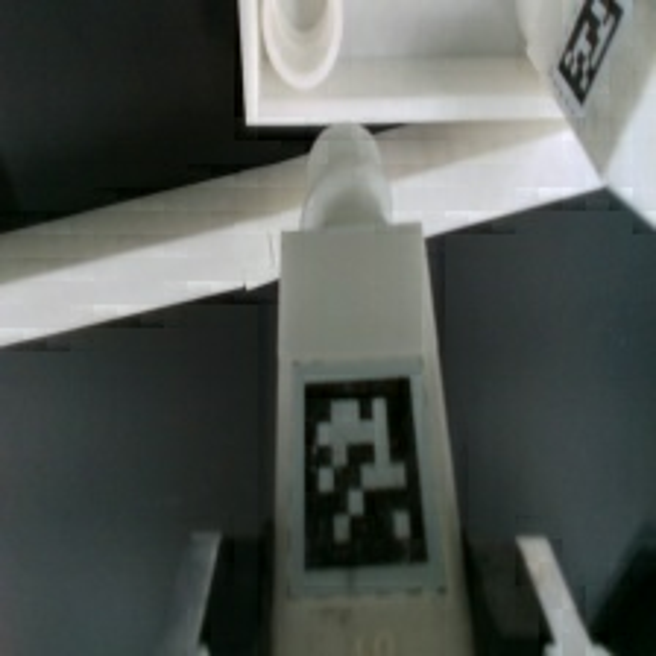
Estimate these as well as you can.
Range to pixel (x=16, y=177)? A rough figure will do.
Maybe 0.24 meters.
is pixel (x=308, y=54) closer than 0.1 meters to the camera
No
